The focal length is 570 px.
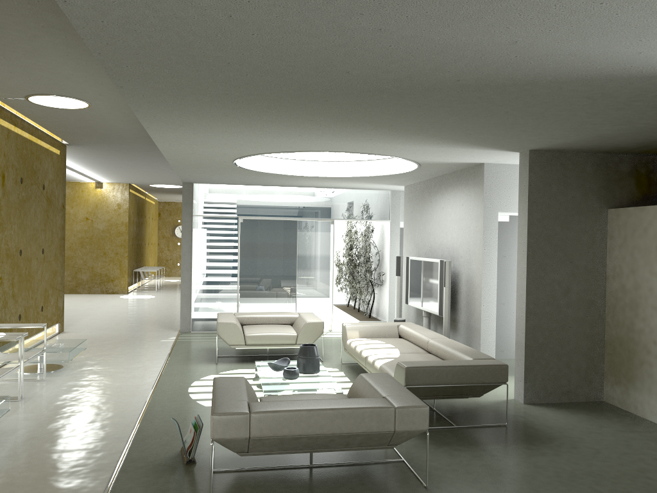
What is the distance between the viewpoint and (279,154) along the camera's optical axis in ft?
27.9

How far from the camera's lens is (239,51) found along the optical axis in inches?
120

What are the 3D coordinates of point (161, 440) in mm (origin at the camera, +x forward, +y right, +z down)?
(4771, -1401, 1622)

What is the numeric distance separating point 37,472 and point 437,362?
339cm

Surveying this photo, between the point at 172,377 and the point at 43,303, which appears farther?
the point at 43,303

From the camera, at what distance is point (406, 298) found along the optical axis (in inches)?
363

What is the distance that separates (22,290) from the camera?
7982mm

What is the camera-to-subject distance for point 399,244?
1101 cm

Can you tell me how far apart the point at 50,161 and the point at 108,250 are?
8.04 metres

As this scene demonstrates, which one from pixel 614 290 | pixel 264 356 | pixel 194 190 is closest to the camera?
pixel 614 290

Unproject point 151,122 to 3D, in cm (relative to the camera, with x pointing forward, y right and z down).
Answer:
(496, -154, -108)

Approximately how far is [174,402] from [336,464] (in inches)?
89.8

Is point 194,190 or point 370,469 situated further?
point 194,190

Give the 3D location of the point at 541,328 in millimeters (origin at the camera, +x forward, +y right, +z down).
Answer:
(6082, 2280, 881)

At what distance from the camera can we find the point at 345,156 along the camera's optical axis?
862 cm

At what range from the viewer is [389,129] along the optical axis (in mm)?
5076

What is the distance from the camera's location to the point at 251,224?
10.4 meters

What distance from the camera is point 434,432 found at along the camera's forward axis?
5.09m

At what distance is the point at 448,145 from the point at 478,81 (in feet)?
7.70

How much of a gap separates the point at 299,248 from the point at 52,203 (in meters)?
4.26

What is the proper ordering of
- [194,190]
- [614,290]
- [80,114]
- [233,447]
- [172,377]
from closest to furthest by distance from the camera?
[233,447]
[614,290]
[172,377]
[80,114]
[194,190]

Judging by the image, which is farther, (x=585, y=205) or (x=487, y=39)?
(x=585, y=205)

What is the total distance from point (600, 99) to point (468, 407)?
336 cm
